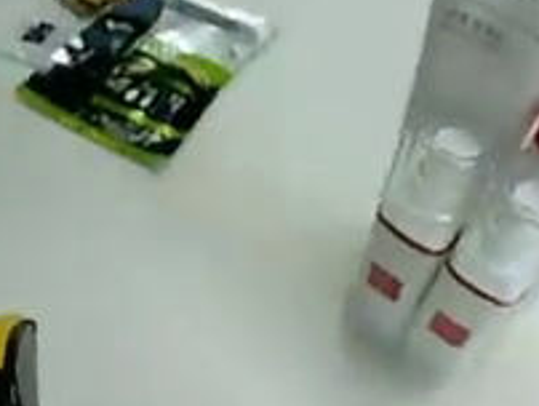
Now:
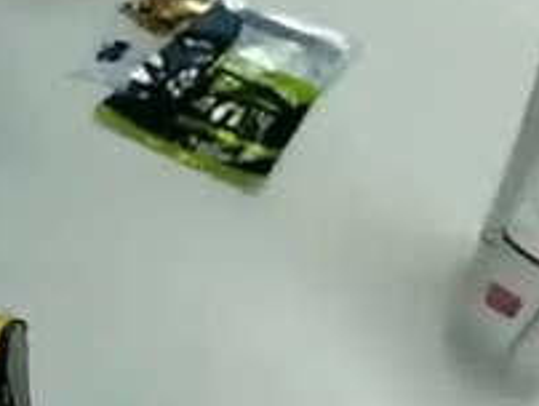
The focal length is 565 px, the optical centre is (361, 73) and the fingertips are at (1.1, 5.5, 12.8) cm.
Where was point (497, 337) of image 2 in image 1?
[386, 321]
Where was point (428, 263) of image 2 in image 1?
[328, 246]
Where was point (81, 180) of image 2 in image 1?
out of view
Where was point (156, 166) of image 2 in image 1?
[71, 147]
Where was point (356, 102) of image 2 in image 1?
[268, 85]
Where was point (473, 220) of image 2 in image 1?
[371, 202]
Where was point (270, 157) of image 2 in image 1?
[177, 138]
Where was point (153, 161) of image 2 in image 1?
[68, 141]
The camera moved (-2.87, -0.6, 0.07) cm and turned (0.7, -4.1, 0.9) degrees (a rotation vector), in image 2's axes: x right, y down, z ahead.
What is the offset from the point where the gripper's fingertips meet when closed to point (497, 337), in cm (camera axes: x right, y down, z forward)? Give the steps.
Match in image 1: (386, 321)
Lens distortion: too large to triangulate
Depth ~ 20.7 cm
Right of the camera ~ 5.5 cm
Down from the camera ~ 10.7 cm
Offset = (right, down, depth) - fingertips = (5.5, 10.7, 20.7) - (1.1, 5.5, 12.8) = (4.4, 5.2, 7.9) cm
Would the fingertips close on that exact spot? no
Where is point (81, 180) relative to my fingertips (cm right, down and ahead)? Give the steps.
Match in image 1: out of view, so can't triangulate
Depth ~ 27.9 cm
Right of the camera ~ -15.4 cm
Down from the camera ~ 5.8 cm
Offset = (right, down, depth) - fingertips = (-15.4, 5.8, 27.9) - (1.1, 5.5, 12.8) = (-16.5, 0.3, 15.1) cm
Would the fingertips close on that exact spot? no
